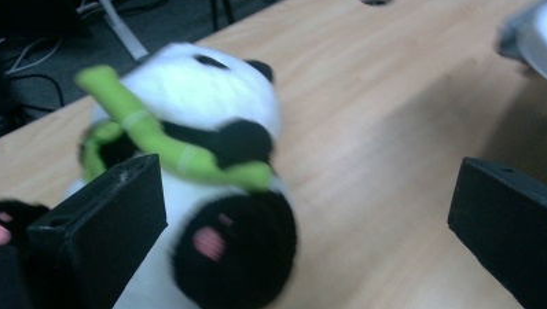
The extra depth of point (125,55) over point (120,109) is 1.305 meters.
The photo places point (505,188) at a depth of 0.067 meters.
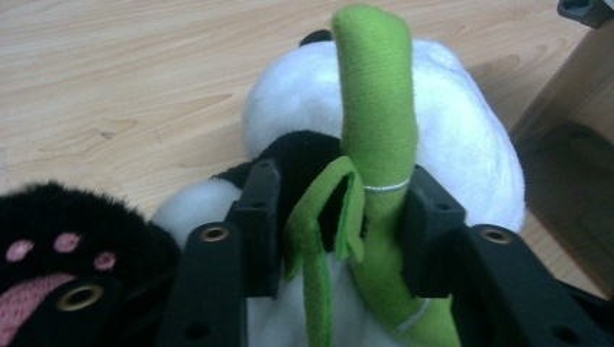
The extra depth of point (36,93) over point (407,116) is 0.153 meters.
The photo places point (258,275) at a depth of 0.080 meters.
